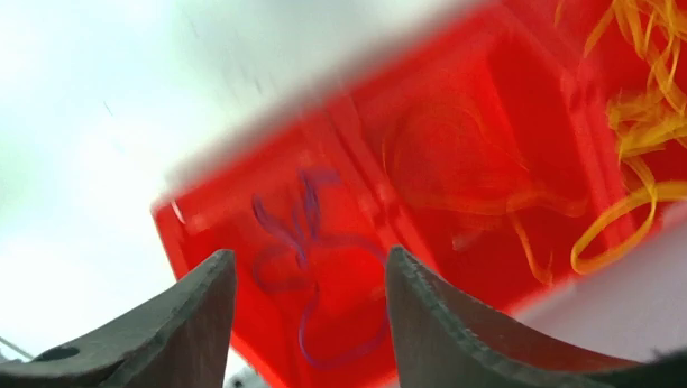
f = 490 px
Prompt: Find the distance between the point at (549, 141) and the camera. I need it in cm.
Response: About 31.1 cm

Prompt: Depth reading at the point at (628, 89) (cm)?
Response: About 34.5 cm

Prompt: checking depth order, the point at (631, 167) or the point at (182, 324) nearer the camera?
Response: The point at (182, 324)

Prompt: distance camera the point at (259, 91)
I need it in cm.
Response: About 29.9 cm

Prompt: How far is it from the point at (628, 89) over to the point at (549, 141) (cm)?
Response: About 8.5 cm

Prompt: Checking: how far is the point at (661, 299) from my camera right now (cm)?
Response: About 31.6 cm

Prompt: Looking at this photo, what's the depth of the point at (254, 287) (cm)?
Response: About 34.1 cm

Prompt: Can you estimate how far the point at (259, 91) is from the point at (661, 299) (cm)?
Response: About 28.6 cm

